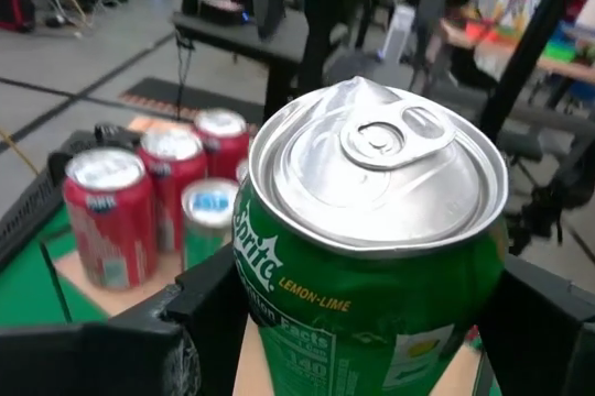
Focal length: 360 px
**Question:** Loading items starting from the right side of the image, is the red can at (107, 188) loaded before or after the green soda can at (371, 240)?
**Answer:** after

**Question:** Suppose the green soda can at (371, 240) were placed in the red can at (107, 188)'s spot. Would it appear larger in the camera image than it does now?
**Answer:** no

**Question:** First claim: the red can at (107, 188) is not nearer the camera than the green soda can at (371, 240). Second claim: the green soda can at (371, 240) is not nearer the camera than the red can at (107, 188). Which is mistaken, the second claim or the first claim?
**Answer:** the second claim

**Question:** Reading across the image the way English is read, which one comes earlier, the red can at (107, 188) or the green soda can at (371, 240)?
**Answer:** the red can

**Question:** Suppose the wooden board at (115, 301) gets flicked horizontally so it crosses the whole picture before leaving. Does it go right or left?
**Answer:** right

